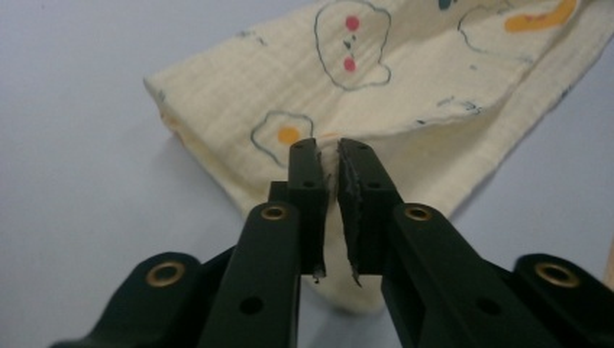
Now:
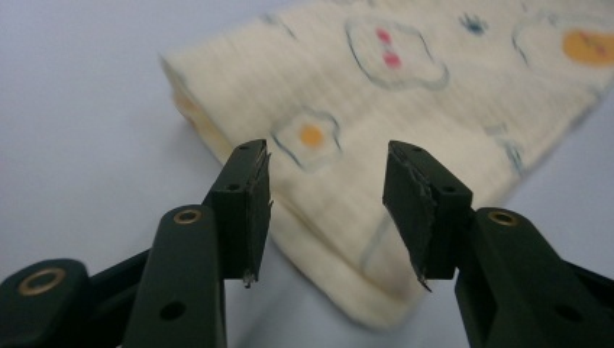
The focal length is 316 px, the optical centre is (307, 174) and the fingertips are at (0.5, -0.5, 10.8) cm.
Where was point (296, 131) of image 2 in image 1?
[273, 132]
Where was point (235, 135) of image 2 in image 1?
[215, 143]
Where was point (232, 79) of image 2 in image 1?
[208, 92]
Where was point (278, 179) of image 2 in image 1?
[259, 177]
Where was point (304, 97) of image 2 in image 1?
[278, 101]
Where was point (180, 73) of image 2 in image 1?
[161, 88]
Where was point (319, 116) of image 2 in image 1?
[293, 116]
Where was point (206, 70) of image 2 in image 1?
[186, 84]
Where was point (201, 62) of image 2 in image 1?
[182, 78]
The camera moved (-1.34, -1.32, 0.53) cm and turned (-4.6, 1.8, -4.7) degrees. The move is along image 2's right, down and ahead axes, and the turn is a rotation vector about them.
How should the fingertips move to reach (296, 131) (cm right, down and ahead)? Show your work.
Same point in image 1: (273, 132)
Lens distortion: small
With the camera's turn undone = (273, 132) rotated by (4.6, -1.8, 4.7) degrees = (267, 103)
Parallax in x = 267 - 296 = -29 px
Pixels from centre = 267 - 307 = -40 px
Depth = (focal length * move right - pixels from centre * move ahead) / parallax = (316 * (-1.34) - (-40) * 0.53) / (-29) = (-423.44 - (-21.2)) / (-29) = -402.24 / (-29) = 13.9 cm
Right of the camera = (x - centre x) * depth / focal length = (296 - 307) * 13.9 / 316 = -0.5 cm
Down from the camera = (y - centre y) * depth / focal length = (131 - 174) * 13.9 / 316 = -1.9 cm
From the fingertips = (right, down, depth) - fingertips = (-0.5, -1.9, 13.9) - (0.5, -0.5, 10.8) = (-1.0, -1.4, 3.1) cm
Between the fingers? no
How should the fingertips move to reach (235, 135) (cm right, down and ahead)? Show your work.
Same point in image 1: (215, 143)
Lens distortion: small
With the camera's turn undone = (215, 143) rotated by (4.6, -1.8, 4.7) degrees = (207, 109)
Parallax in x = 207 - 235 = -28 px
Pixels from centre = 207 - 307 = -100 px
Depth = (focal length * move right - pixels from centre * move ahead) / parallax = (316 * (-1.34) - (-100) * 0.53) / (-28) = (-423.44 - (-53)) / (-28) = -370.44 / (-28) = 13.2 cm
Right of the camera = (x - centre x) * depth / focal length = (235 - 307) * 13.2 / 316 = -3.0 cm
Down from the camera = (y - centre y) * depth / focal length = (135 - 174) * 13.2 / 316 = -1.6 cm
From the fingertips = (right, down, depth) - fingertips = (-3.0, -1.6, 13.2) - (0.5, -0.5, 10.8) = (-3.5, -1.1, 2.4) cm
Between the fingers? no
